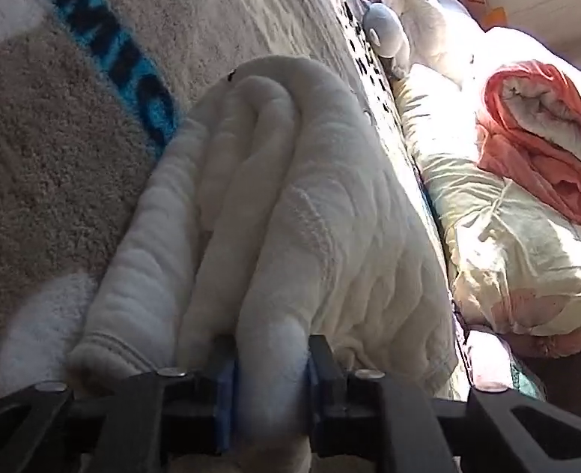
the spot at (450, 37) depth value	53.8 inches.
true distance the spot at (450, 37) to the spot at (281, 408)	56.4 inches.
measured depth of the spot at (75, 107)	6.4 inches.
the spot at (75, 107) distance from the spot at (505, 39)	53.4 inches.
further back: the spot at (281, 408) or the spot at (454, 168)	The spot at (454, 168).
